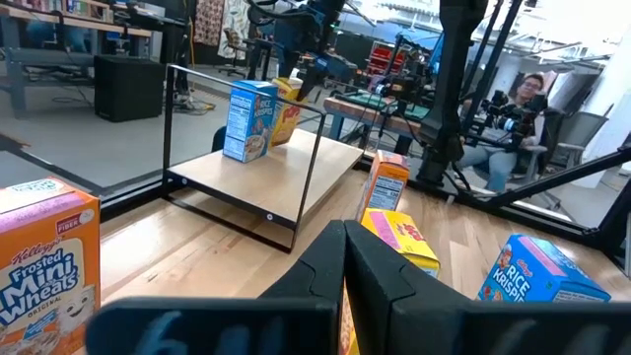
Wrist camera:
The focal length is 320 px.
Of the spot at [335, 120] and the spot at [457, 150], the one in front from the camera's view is the spot at [457, 150].
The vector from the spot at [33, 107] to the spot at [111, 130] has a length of 0.79 metres.
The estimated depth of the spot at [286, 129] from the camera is 0.61 metres.
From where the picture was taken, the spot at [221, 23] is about 3.60 metres away.
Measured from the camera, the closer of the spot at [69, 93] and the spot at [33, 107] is the spot at [33, 107].
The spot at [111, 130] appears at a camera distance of 2.87 metres.
